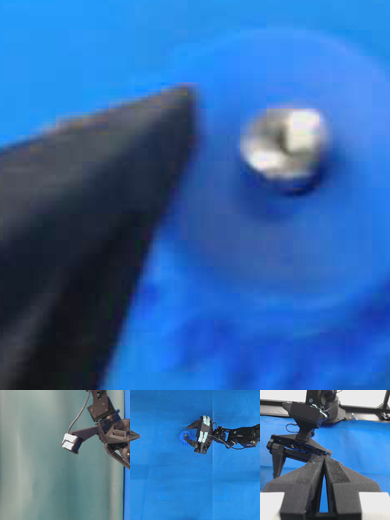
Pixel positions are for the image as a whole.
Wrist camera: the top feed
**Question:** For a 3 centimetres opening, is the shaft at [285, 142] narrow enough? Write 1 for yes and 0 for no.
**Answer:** 1

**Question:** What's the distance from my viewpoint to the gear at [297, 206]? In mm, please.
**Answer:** 165

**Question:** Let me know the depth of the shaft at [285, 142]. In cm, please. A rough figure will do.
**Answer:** 16

